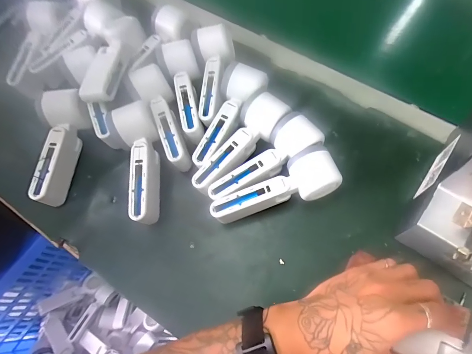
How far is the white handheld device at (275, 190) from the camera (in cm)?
37.9
